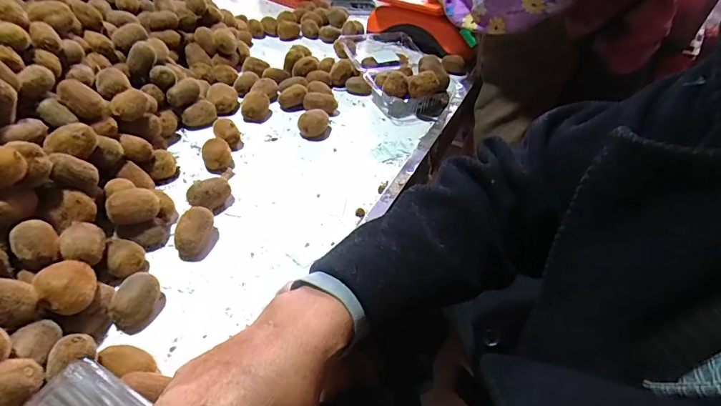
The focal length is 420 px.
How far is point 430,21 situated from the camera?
3.067 ft

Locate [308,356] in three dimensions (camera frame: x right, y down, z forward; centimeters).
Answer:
(-2.9, 8.5, 23.3)

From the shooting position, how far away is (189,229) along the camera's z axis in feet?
1.671

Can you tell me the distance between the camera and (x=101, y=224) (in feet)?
1.644

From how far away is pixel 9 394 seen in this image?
0.312 meters

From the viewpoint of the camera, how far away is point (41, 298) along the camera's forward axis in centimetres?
38.8

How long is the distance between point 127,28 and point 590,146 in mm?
703

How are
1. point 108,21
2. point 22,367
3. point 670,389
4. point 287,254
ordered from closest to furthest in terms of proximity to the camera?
point 670,389
point 22,367
point 287,254
point 108,21

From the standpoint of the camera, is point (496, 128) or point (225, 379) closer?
point (225, 379)

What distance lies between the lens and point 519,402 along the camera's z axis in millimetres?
238

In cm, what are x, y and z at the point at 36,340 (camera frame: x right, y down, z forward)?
(-28.3, 12.0, 36.6)

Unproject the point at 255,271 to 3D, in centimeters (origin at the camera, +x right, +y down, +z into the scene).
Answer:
(-12.9, 8.5, 51.7)

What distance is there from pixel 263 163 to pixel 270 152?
0.029 meters

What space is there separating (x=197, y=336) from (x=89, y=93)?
0.341 metres

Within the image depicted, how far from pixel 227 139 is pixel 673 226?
608 millimetres

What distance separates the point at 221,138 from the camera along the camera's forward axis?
66.5 centimetres

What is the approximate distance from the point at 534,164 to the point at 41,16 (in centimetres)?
66.8

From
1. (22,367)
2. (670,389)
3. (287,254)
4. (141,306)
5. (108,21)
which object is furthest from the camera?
(108,21)

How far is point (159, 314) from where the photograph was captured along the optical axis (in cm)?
46.3

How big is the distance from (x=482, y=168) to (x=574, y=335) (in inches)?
5.50

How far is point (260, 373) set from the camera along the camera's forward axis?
8.83 inches

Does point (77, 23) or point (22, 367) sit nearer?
point (22, 367)
